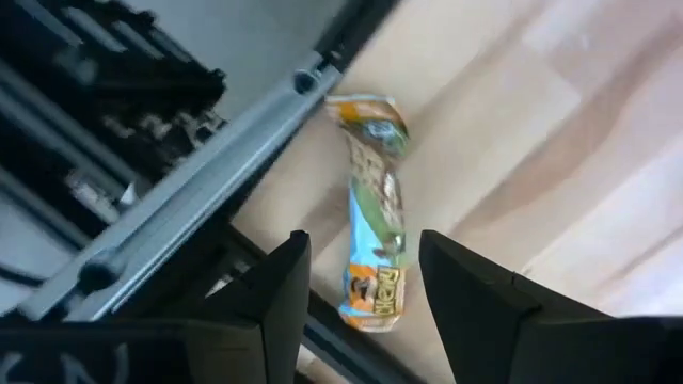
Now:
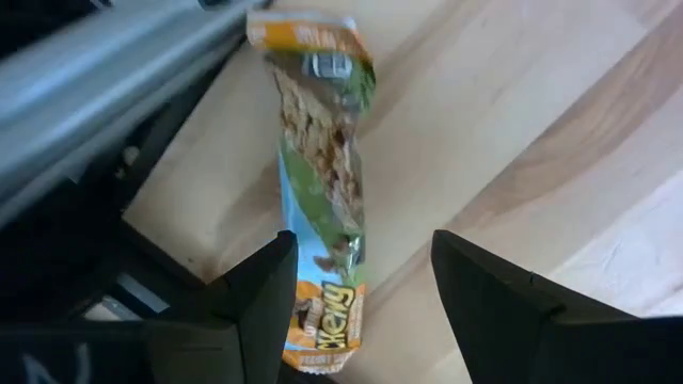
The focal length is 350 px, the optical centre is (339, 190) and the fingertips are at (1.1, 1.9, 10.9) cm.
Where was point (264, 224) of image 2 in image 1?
[329, 226]
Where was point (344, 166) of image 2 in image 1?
[390, 189]
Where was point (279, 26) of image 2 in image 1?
[346, 104]
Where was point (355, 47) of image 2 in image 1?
[394, 114]
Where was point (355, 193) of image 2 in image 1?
[398, 206]
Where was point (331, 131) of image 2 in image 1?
[382, 169]
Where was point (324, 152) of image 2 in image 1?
[379, 181]
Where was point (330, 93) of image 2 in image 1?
[381, 146]
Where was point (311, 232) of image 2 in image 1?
[370, 232]
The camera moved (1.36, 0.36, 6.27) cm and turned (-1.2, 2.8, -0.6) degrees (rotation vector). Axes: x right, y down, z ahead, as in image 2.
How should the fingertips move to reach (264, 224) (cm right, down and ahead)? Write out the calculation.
Match in image 1: (329, 226)
Lens distortion: small
Corrected for the turn = (329, 226) rotated by (1.2, -2.8, 0.6) degrees = (312, 218)
Shift in x = 312 − 264 = 48 px
Pixels from centre = 312 − 339 = -27 px
Depth = (focal length × move right − pixels from centre × move ahead) ÷ shift = (350 × 1.36 − (-27) × 6.27) ÷ 48 = (476 − (-169.29)) ÷ 48 = 645.29 ÷ 48 = 13.4 cm
Right of the camera = (x − centre x) × depth ÷ focal length = (264 − 339) × 13.4 ÷ 350 = -2.9 cm
Down from the camera = (y − centre y) × depth ÷ focal length = (224 − 190) × 13.4 ÷ 350 = 1.3 cm
Offset = (right, down, depth) − fingertips = (-2.9, 1.3, 13.4) − (1.1, 1.9, 10.9) = (-4.0, -0.6, 2.5) cm
Is that point where the fingertips would close? no
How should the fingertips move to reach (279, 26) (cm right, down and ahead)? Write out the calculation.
Match in image 1: (346, 104)
Lens distortion: small
Corrected for the turn = (346, 104) rotated by (1.2, -2.8, 0.6) degrees = (330, 96)
Shift in y = 96 − 26 = 70 px
Pixels from centre = 96 − 190 = -94 px
Depth = (focal length × move down − pixels from centre × move ahead) ÷ shift = (350 × 0.36 − (-94) × 6.27) ÷ 70 = (126 − (-589.38)) ÷ 70 = 715.38 ÷ 70 = 10.2 cm
Right of the camera = (x − centre x) × depth ÷ focal length = (279 − 339) × 10.2 ÷ 350 = -1.7 cm
Down from the camera = (y − centre y) × depth ÷ focal length = (26 − 190) × 10.2 ÷ 350 = -4.8 cm
Offset = (right, down, depth) − fingertips = (-1.7, -4.8, 10.2) − (1.1, 1.9, 10.9) = (-2.8, -6.7, -0.7) cm
Is that point where the fingertips would close? no
